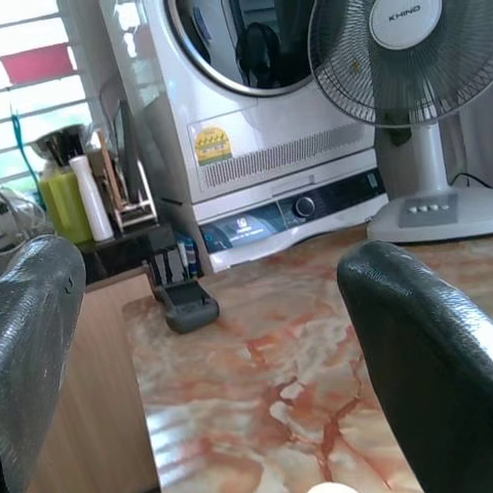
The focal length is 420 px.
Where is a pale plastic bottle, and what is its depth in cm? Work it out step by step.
Location: (98, 220)
Endpoints: (77, 156), (105, 240)
Apparent size = sqrt((105 - 77)^2 + (240 - 156)^2) = 89 px
Actual size: about 23.2 cm
Distance = focal length * actual size / apparent size = 420 * 23.2 / 89 = 109.5 cm
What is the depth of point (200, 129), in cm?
94.5
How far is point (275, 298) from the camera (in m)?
0.71
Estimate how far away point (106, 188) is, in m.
1.14
